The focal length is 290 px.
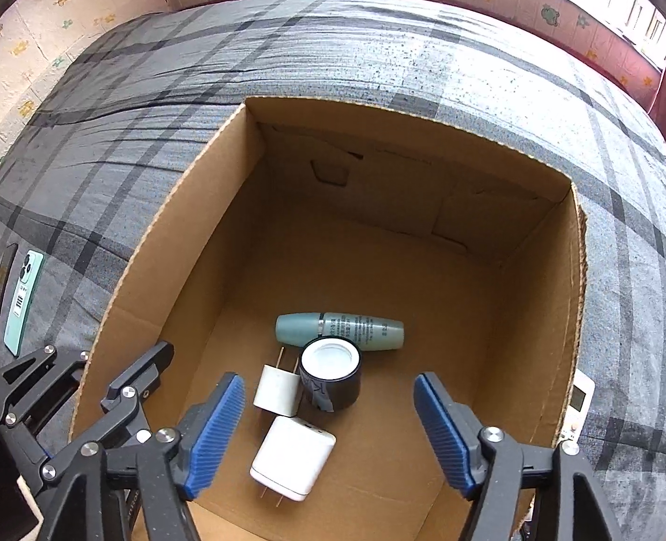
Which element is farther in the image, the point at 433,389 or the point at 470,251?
the point at 470,251

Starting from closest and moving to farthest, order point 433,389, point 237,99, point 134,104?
point 433,389 → point 237,99 → point 134,104

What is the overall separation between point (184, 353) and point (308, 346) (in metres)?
0.10

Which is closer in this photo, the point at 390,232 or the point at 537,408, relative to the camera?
the point at 537,408

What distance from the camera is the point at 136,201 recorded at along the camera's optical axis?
0.933 ft

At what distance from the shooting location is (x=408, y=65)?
1.130 feet

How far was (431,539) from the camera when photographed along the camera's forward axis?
0.12m

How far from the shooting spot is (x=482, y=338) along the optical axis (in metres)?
0.20

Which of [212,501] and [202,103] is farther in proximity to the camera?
[202,103]

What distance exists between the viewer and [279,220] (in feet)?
0.82

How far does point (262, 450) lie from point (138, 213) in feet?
0.93

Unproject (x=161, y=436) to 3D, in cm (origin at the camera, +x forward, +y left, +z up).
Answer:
(6.4, 5.1, -4.7)

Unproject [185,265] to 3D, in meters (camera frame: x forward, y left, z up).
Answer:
(0.156, 0.087, 0.005)

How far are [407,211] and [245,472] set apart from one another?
0.23 metres

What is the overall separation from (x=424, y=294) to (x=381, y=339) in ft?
0.18

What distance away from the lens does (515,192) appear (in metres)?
0.15

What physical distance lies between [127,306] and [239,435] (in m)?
0.13

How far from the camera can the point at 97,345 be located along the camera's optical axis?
0.353ft

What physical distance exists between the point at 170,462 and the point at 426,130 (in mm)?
187

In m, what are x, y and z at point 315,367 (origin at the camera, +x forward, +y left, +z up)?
(0.160, 0.010, -0.056)

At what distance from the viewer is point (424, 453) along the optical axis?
0.17 metres

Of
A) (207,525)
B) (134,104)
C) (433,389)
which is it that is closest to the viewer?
(433,389)

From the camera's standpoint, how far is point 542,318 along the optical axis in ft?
0.42
